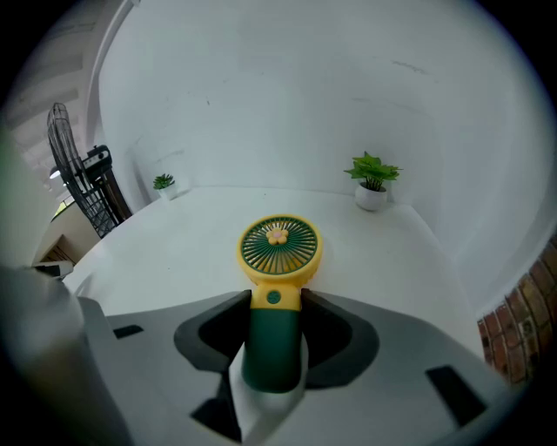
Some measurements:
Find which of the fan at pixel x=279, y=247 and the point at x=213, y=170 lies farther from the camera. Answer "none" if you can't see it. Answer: The point at x=213, y=170.
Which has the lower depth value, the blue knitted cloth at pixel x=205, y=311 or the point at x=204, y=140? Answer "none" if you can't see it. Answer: none
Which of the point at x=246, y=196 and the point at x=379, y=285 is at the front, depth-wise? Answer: The point at x=379, y=285.
